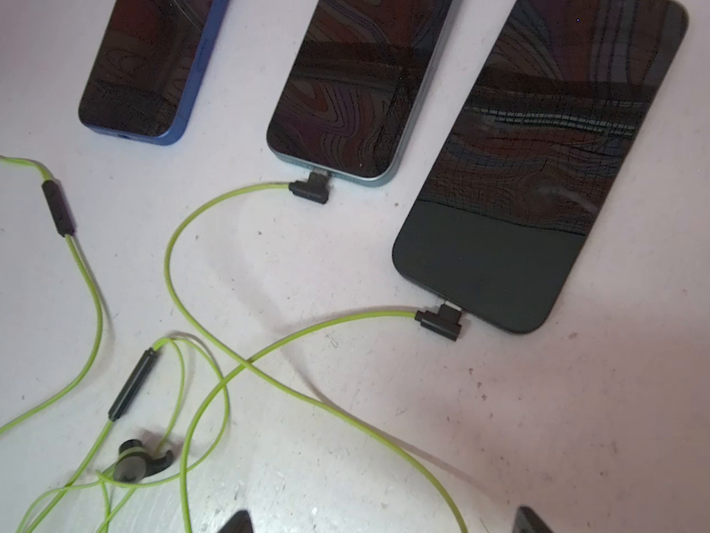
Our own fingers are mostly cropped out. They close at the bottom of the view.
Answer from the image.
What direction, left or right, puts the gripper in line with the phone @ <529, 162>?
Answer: right
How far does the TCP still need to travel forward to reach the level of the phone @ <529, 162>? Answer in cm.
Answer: 11.4 cm
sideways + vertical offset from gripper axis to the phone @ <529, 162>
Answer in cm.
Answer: right 6.1 cm; up 7.1 cm
